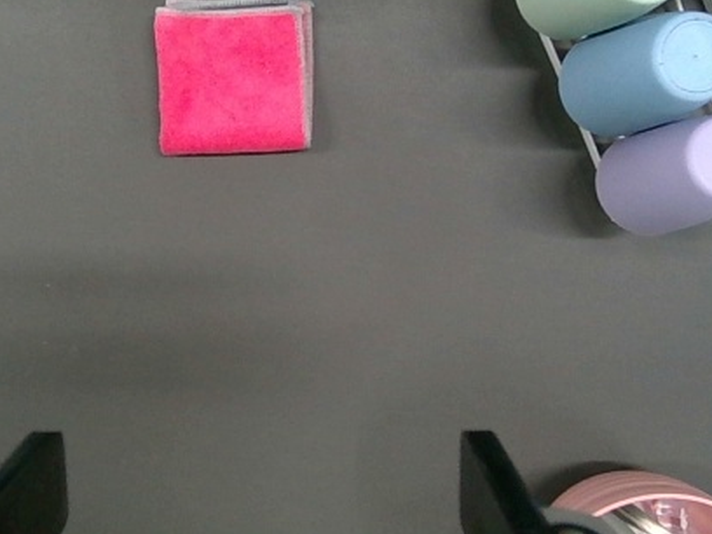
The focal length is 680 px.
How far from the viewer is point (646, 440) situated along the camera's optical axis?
2.088ft

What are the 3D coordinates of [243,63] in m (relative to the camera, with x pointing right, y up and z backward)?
(-0.087, 0.158, -0.510)

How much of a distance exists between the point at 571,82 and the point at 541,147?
0.09 meters

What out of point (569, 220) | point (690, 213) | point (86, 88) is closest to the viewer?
point (690, 213)

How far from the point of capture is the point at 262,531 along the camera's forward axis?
638 millimetres

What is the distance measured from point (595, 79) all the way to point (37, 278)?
1.540 ft

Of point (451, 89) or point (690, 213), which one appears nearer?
point (690, 213)

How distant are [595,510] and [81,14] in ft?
1.88

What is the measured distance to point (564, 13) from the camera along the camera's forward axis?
1.465 ft

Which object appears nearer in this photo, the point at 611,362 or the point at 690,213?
the point at 690,213

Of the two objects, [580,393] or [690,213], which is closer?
[690,213]

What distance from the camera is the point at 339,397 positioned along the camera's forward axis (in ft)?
2.00

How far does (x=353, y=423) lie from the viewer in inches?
24.24

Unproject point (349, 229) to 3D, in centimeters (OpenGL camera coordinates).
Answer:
(-0.6, 3.2, -57.0)

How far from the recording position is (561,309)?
59.9cm

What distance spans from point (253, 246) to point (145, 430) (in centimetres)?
19.8

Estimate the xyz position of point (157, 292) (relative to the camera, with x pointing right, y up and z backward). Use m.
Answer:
(-0.172, -0.022, -0.575)

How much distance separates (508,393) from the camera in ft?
2.02

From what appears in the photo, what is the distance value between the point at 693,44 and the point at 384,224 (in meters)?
0.26

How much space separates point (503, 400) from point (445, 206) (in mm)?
182

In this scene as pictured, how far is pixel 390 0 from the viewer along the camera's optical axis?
52.5 centimetres

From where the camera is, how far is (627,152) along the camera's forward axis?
1.581 feet

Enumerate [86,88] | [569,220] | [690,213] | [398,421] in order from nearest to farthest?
[690,213], [86,88], [569,220], [398,421]
